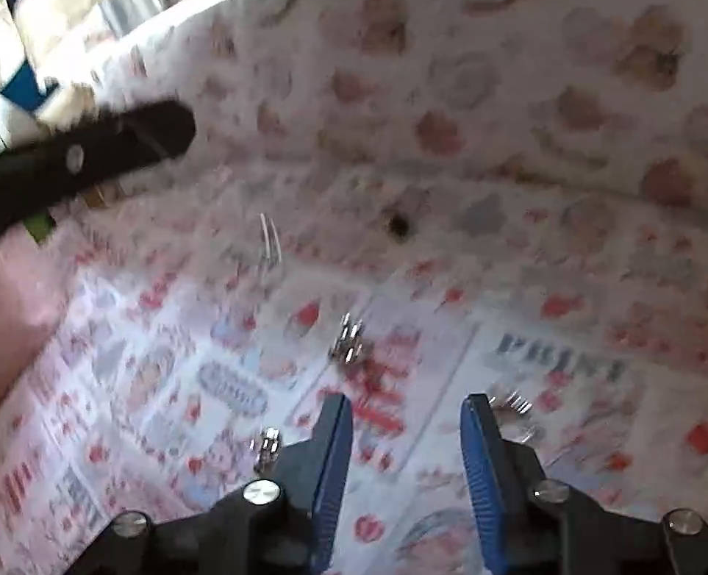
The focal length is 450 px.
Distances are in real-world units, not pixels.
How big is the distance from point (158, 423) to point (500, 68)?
0.770 ft

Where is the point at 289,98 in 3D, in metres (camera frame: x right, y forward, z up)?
(-0.046, 0.281, 0.126)

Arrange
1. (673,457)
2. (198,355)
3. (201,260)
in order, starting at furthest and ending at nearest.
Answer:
(201,260) → (198,355) → (673,457)

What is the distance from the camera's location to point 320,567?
0.227ft

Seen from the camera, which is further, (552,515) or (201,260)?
(201,260)

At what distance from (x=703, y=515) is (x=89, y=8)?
388 millimetres

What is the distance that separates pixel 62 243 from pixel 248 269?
1.102 ft

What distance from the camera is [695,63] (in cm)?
12.7

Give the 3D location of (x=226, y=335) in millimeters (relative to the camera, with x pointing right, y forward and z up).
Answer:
(-65, 221, -24)

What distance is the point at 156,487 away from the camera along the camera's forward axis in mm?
170

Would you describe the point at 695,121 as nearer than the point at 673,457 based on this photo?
No

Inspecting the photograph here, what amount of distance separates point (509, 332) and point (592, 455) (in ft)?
0.203

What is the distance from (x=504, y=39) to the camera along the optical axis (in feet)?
0.574

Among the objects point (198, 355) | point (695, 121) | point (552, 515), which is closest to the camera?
point (552, 515)

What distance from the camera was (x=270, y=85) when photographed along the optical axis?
0.280 meters

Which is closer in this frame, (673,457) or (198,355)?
(673,457)

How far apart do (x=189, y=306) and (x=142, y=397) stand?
60 millimetres

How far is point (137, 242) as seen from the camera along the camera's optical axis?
0.351m

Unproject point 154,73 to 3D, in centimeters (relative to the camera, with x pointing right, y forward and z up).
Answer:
(-17.9, 33.5, 18.5)

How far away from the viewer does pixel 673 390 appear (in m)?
0.128

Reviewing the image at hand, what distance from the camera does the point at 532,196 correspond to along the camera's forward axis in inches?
8.65

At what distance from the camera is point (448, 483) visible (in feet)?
0.461

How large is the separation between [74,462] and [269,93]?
26.1 centimetres
